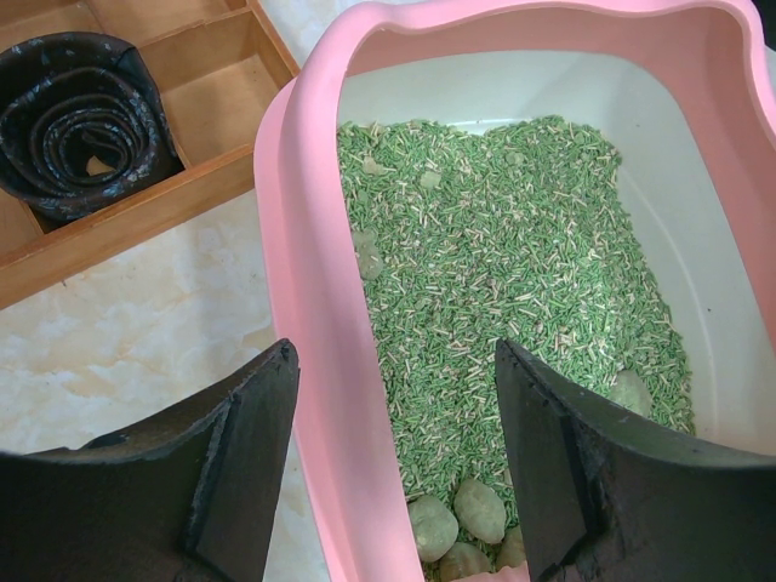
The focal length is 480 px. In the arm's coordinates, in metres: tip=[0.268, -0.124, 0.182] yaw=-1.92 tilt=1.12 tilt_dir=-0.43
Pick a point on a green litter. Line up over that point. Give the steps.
Green litter: pixel (505, 239)
Going straight down, the gripper lands at: (386, 361)
Offset right in the picture ≈ 0.090 m
Offset up in the picture ≈ 0.090 m
Picture right, in the arm's axes = (cos(yaw), sin(yaw)) = (cos(-1.92), sin(-1.92)) = (-0.342, -0.940)
Picture up, in the arm's axes = (-sin(yaw), cos(yaw)) = (0.940, -0.342)
Move = offset right × picture right + offset up × picture up = 0.090 × (-0.342, -0.940) + 0.090 × (0.940, -0.342) = (0.054, -0.115) m
Target = tip + move = (0.268, -0.124) + (0.054, -0.115) = (0.322, -0.239) m
Length of the move = √(0.054² + (-0.115)²) = 0.127 m
Lined up to begin with (within 0.02 m)? 0.127 ≥ 0.02, so no
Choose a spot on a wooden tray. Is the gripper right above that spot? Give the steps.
Wooden tray: pixel (216, 60)
Going straight down, the gripper lands at: (386, 361)
Offset right in the picture ≈ -0.104 m
Offset up in the picture ≈ 0.211 m
Picture right, in the arm's axes = (cos(yaw), sin(yaw)) = (cos(-1.92), sin(-1.92)) = (-0.342, -0.940)
Picture up, in the arm's axes = (-sin(yaw), cos(yaw)) = (0.940, -0.342)
Move = offset right × picture right + offset up × picture up = -0.104 × (-0.342, -0.940) + 0.211 × (0.940, -0.342) = (0.234, 0.026) m
Target = tip + move = (0.268, -0.124) + (0.234, 0.026) = (0.502, -0.098) m
Length of the move = √(0.234² + 0.026²) = 0.235 m
Lined up (within 0.02 m)? 0.235 ≥ 0.02, so no
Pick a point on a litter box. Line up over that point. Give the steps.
Litter box: pixel (667, 75)
Going straight down, the gripper lands at: (386, 361)
Offset right in the picture ≈ 0.175 m
Offset up in the picture ≈ 0.179 m
Picture right, in the arm's axes = (cos(yaw), sin(yaw)) = (cos(-1.92), sin(-1.92)) = (-0.342, -0.940)
Picture up, in the arm's axes = (-sin(yaw), cos(yaw)) = (0.940, -0.342)
Move = offset right × picture right + offset up × picture up = 0.175 × (-0.342, -0.940) + 0.179 × (0.940, -0.342) = (0.108, -0.226) m
Target = tip + move = (0.268, -0.124) + (0.108, -0.226) = (0.376, -0.350) m
Length of the move = √(0.108² + (-0.226)²) = 0.250 m
Lined up to begin with (within 0.02 m)? 0.250 ≥ 0.02, so no
